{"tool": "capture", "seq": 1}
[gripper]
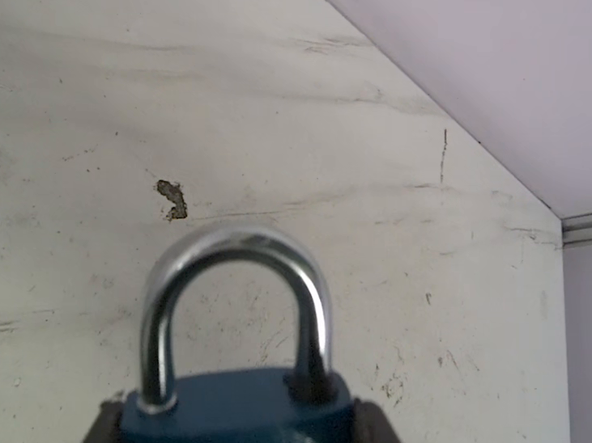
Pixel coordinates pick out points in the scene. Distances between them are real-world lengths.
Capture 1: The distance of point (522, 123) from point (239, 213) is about 437 millimetres.
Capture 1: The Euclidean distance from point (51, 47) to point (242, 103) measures 163 millimetres.
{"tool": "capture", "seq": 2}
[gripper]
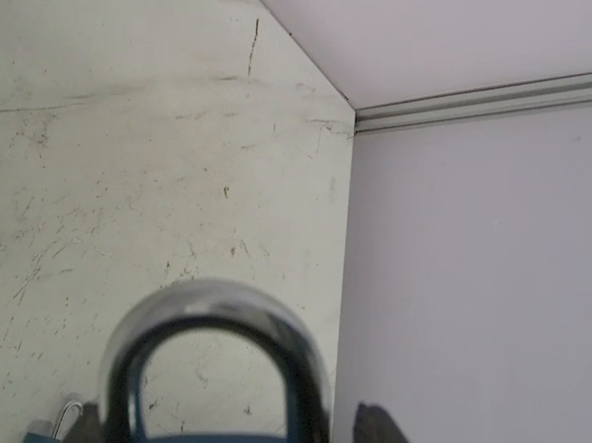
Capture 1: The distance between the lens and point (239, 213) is 433 millimetres.
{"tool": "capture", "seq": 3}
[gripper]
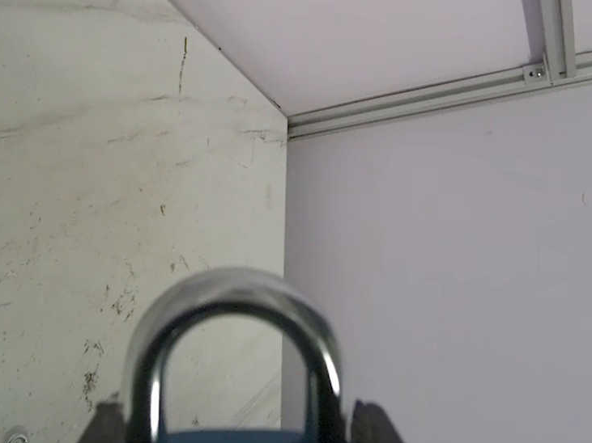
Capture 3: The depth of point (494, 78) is 773 millimetres.
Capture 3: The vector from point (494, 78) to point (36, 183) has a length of 621 millimetres.
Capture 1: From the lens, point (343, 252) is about 509 millimetres away.
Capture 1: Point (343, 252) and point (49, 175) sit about 269 millimetres from each other.
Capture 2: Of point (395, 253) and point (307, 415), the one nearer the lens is point (307, 415).
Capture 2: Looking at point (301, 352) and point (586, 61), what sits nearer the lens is point (301, 352).
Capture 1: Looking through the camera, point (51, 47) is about 343 millimetres away.
